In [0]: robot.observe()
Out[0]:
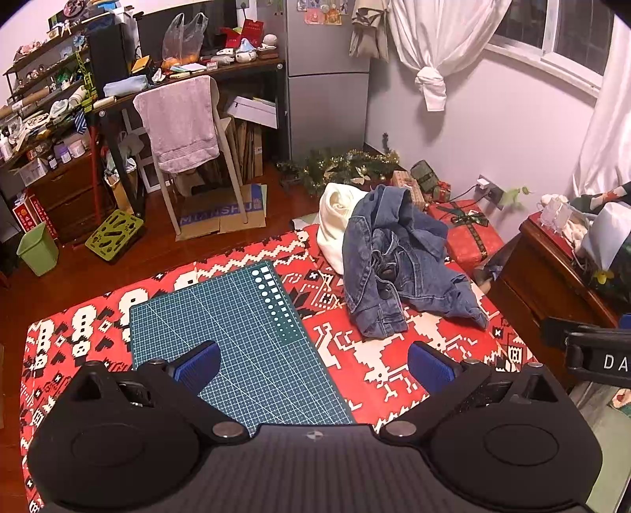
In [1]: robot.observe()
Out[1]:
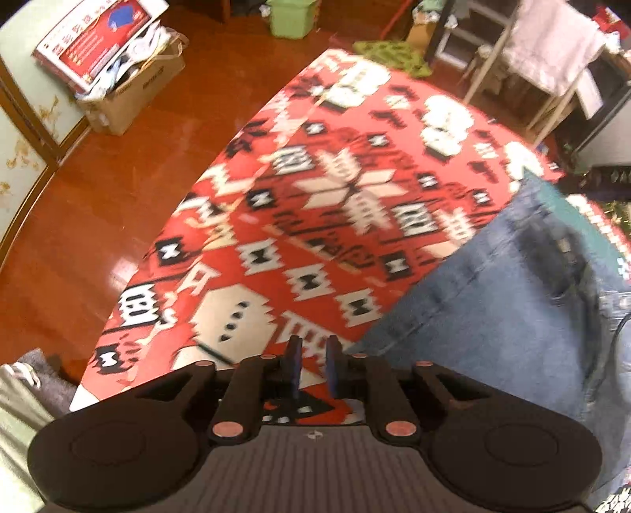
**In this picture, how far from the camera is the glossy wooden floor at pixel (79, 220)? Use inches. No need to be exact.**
Roughly 33 inches.

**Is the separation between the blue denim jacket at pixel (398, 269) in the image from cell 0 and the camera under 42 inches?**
yes

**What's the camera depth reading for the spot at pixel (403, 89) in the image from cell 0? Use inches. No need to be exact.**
Close to 54 inches.

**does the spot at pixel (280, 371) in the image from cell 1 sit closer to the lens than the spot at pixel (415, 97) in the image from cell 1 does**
yes

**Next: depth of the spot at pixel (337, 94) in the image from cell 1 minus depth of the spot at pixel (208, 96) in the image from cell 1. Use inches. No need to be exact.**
Just about -28 inches.

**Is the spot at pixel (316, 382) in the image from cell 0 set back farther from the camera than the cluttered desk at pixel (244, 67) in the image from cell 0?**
no

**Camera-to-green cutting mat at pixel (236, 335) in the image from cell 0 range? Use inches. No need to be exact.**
It's about 18 inches away.

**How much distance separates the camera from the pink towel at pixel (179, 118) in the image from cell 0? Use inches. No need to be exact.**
36 inches.

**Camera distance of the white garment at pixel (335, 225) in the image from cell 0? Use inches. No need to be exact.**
It's about 21 inches away.

